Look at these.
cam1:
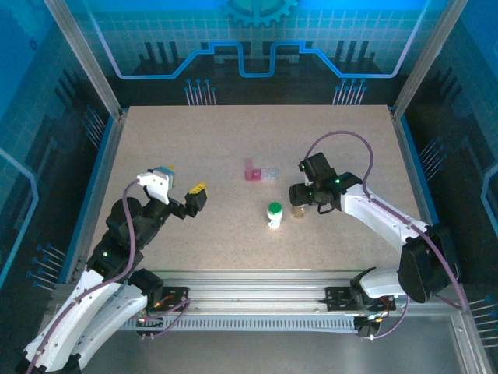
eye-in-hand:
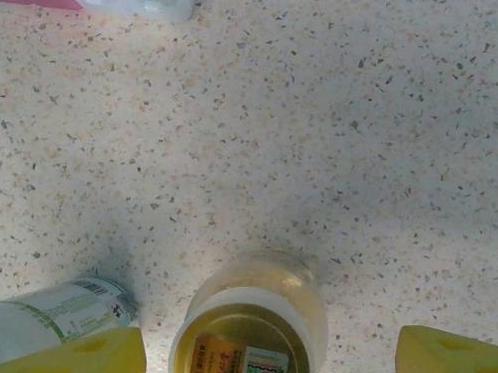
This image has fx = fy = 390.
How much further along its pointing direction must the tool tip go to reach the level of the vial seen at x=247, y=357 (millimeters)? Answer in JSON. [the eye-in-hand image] {"answer_mm": 5}
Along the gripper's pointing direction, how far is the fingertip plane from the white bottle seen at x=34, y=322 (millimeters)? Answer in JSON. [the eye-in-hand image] {"answer_mm": 34}
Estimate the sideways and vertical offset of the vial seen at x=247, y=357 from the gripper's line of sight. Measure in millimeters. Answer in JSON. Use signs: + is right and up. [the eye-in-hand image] {"right_mm": -6, "up_mm": -9}
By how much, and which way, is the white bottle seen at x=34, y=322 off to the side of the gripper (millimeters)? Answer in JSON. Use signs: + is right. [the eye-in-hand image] {"right_mm": -81}
